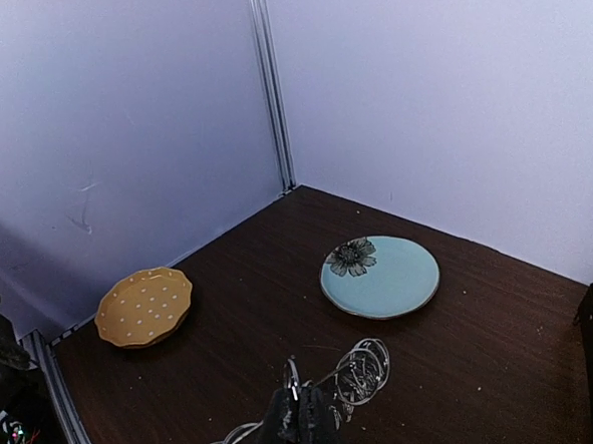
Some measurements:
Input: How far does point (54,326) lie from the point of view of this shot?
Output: About 56.7 centimeters.
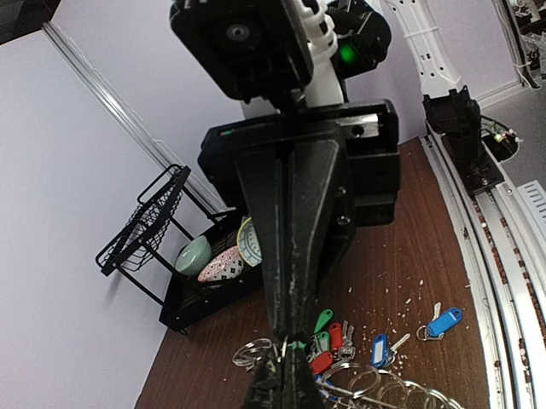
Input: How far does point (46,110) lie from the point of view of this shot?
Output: About 58.0 centimeters.
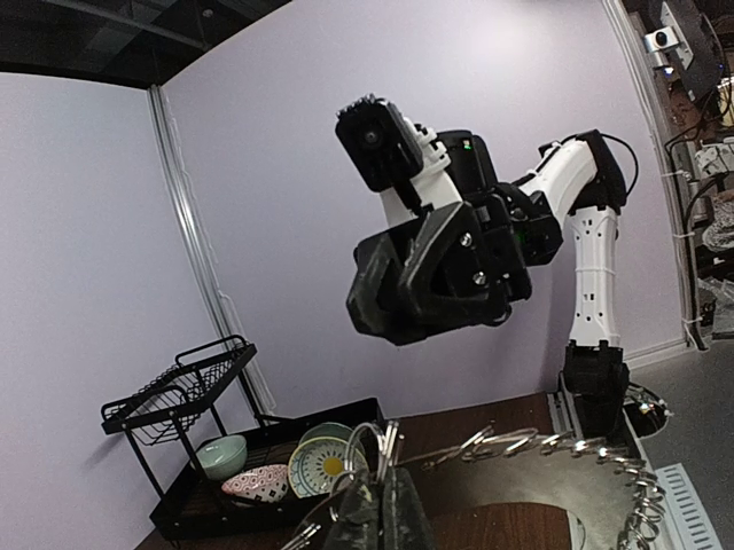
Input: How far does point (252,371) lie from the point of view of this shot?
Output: About 93.4 centimeters.
